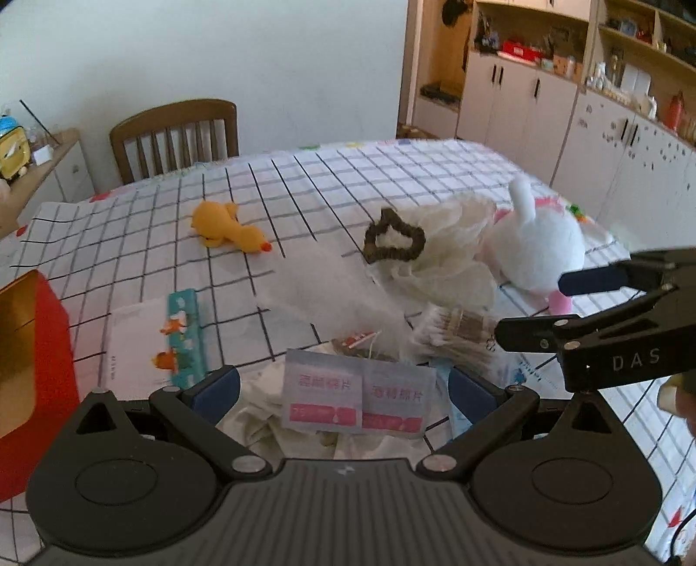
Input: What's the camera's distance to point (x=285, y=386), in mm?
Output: That's 185 mm.
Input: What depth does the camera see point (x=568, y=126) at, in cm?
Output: Depth: 152 cm.
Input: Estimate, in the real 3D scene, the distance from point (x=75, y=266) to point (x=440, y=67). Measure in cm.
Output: Around 334 cm.
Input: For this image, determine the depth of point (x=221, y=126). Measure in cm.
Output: Roughly 93 cm from the viewpoint.
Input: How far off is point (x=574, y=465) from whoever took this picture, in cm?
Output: Roughly 5 cm from the viewpoint.
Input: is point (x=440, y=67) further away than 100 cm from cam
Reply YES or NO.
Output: YES
